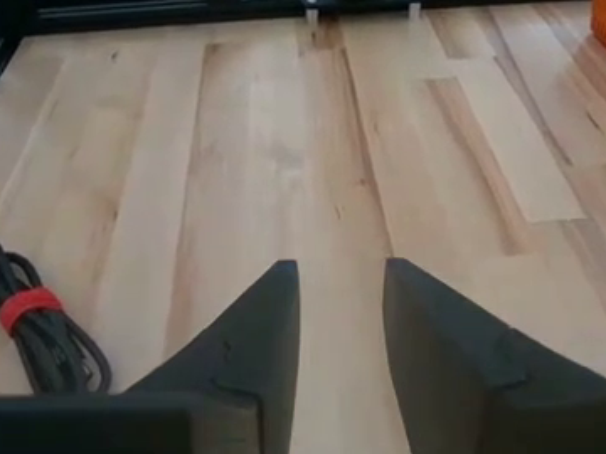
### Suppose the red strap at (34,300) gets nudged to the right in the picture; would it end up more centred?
yes

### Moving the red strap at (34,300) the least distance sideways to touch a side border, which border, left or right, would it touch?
left

